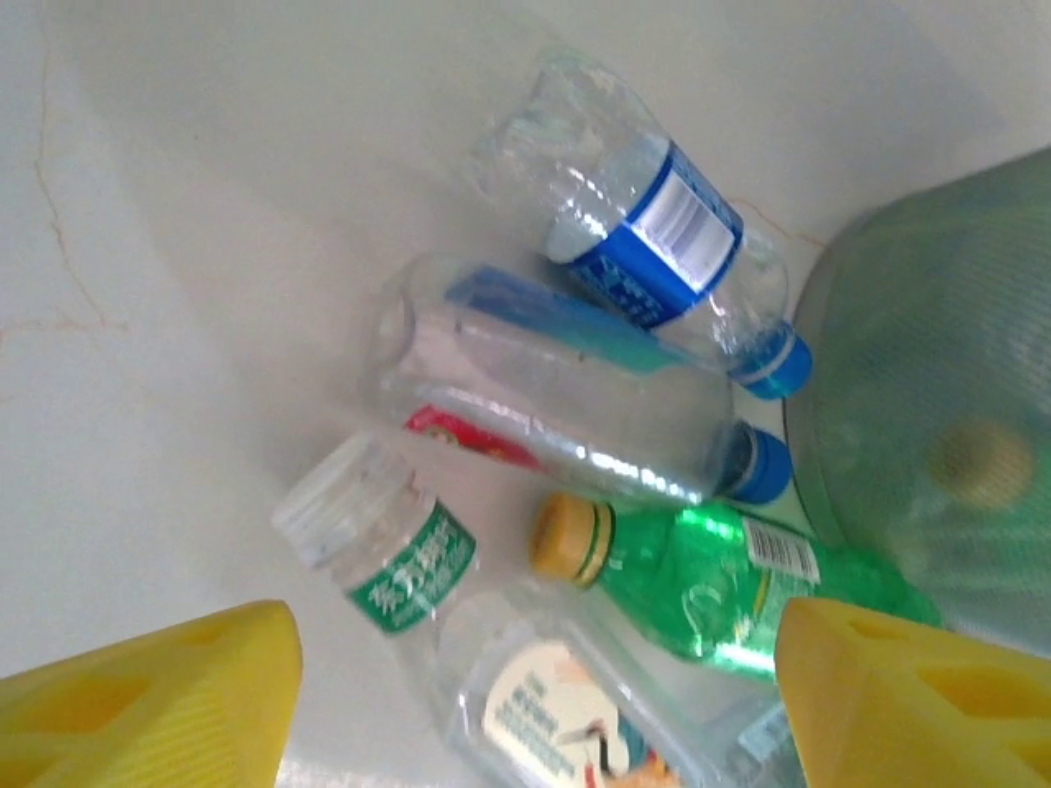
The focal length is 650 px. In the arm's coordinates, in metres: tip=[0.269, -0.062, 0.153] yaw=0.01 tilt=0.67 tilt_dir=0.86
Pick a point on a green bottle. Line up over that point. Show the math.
Green bottle: pixel (706, 575)
Where the gripper would land: (379, 532)
Gap right in the image ≈ 0.110 m
Gap up in the image ≈ -0.023 m
Image right, in the arm's axes = (cos(yaw), sin(yaw)) = (cos(0.01), sin(0.01)) = (1.000, 0.010)
Image up, in the arm's axes = (-sin(yaw), cos(yaw)) = (-0.010, 1.000)
Move = gap right * image right + gap up * image up = 0.110 * (1.000, 0.010) + (-0.023) * (-0.010, 1.000) = (0.110, -0.022) m
New position = tip + move = (0.269, -0.062) + (0.110, -0.022) = (0.379, -0.084) m
Length of the move = sqrt(0.110^2 + (-0.022)^2) = 0.112 m
Already lined up (within 0.02 m)? 0.112 >= 0.02, so no
